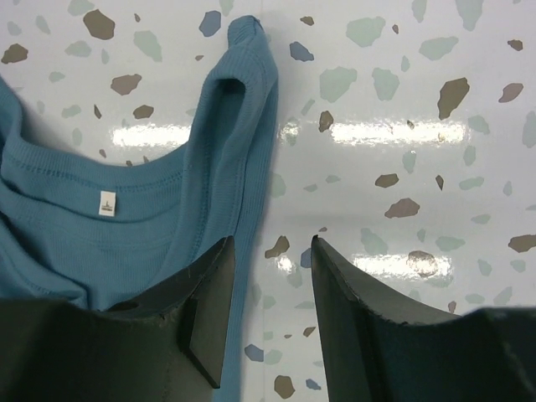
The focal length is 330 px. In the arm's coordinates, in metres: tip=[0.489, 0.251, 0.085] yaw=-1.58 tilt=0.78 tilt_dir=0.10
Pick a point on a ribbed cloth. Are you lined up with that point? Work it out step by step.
Ribbed cloth: pixel (188, 198)
Where the gripper would land, going straight down: (283, 223)
Offset right in the picture ≈ -0.056 m
Offset up in the picture ≈ 0.016 m
Picture right, in the arm's axes = (cos(yaw), sin(yaw)) = (cos(-1.58), sin(-1.58)) = (-0.009, -1.000)
Picture up, in the arm's axes = (-sin(yaw), cos(yaw)) = (1.000, -0.009)
Move = offset right * picture right + offset up * picture up = -0.056 * (-0.009, -1.000) + 0.016 * (1.000, -0.009) = (0.017, 0.056) m
Target = tip + move = (0.489, 0.251) + (0.017, 0.056) = (0.506, 0.307) m
Distance to move = sqrt(0.017^2 + 0.056^2) = 0.059 m
Lined up (within 0.02 m)? 0.059 >= 0.02, so no
